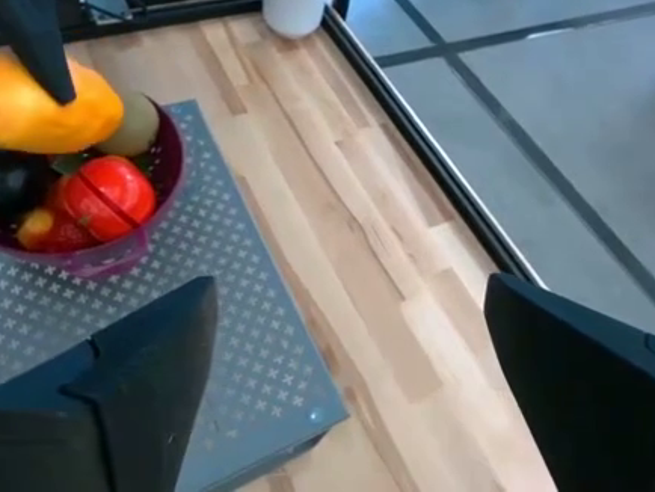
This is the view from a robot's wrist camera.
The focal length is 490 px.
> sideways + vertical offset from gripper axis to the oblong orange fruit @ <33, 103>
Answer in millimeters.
left 151 mm, up 23 mm
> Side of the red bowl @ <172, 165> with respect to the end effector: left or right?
left
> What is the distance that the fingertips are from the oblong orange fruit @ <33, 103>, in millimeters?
~215 mm
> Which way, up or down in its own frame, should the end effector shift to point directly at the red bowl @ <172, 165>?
down
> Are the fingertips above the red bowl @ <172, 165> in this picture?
no
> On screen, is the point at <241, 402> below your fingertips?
yes
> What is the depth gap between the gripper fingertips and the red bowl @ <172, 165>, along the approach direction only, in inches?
~9.9 in
